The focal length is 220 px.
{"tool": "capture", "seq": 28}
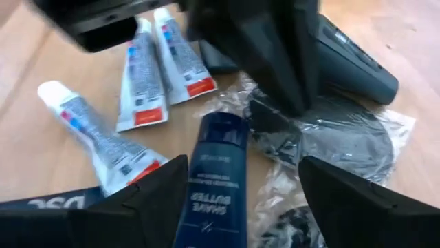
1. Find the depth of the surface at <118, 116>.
Estimated at 15 centimeters.
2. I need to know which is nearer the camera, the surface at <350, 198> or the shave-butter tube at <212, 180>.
Pretty sure it's the surface at <350, 198>.
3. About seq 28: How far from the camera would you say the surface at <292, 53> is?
11 centimeters.
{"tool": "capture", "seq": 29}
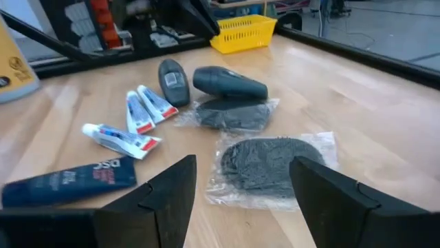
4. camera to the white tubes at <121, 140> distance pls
25 centimeters.
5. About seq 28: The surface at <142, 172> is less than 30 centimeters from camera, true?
Yes
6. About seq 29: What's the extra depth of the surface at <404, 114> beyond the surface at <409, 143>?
About 4 centimeters further away.
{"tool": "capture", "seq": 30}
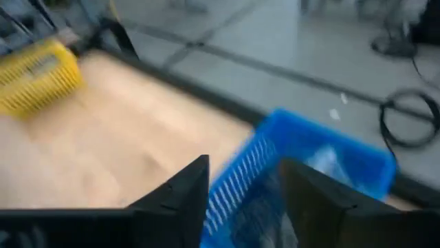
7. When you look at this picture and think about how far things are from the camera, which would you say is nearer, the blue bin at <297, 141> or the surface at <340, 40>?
That's the blue bin at <297, 141>.
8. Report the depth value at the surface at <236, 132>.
The depth is 31 centimeters.
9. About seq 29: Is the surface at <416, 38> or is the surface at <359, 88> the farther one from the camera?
Farther: the surface at <416, 38>
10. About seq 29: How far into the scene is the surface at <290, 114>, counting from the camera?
That's 29 centimeters.
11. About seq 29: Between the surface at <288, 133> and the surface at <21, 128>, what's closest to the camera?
The surface at <288, 133>, I think.
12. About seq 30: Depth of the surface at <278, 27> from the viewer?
The surface at <278, 27> sits about 209 centimeters away.
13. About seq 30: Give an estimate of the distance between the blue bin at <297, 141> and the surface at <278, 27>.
Around 213 centimeters, point to point.
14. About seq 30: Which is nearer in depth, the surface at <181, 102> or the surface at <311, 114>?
That would be the surface at <181, 102>.
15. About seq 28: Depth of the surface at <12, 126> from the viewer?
About 15 centimeters from the camera.
